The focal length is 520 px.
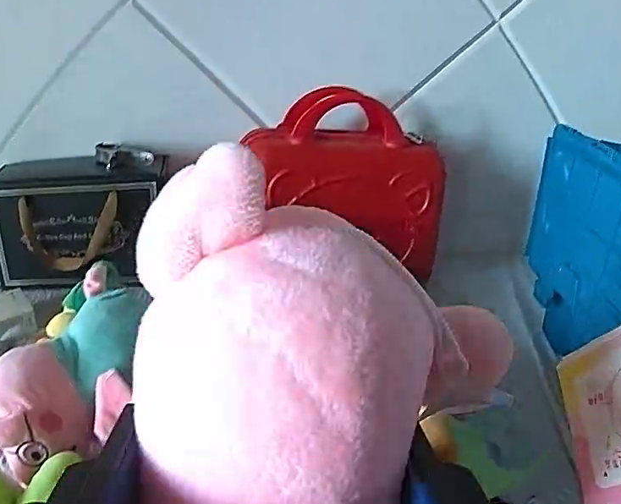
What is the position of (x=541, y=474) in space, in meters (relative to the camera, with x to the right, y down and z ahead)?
(0.245, 0.226, 0.469)

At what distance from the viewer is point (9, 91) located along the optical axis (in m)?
0.693

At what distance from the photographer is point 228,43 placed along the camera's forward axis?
734mm

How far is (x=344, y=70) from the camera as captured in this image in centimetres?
78.2

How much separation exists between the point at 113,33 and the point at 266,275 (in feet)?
2.418

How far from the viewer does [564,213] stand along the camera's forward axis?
0.596 meters

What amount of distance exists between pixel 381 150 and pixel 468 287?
28.9 cm

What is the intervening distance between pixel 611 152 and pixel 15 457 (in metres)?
0.648

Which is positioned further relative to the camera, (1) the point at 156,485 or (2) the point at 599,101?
(2) the point at 599,101

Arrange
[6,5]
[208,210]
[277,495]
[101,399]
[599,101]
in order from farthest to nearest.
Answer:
[599,101] → [6,5] → [101,399] → [208,210] → [277,495]

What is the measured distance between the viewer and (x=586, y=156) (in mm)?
549

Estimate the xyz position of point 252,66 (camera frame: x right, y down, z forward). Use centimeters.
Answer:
(-8.4, -28.4, 75.6)

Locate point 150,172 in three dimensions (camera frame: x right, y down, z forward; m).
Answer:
(-0.223, -0.114, 0.703)

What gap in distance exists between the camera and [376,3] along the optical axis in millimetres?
743

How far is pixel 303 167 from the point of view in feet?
2.169

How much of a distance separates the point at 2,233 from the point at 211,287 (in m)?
0.717

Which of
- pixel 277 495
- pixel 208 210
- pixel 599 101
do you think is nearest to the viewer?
pixel 277 495

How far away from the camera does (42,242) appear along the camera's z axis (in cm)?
69.0

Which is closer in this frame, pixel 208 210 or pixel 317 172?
pixel 208 210

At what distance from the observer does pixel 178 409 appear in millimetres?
93

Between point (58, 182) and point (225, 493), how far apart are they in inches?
26.91

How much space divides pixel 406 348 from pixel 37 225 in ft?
2.335
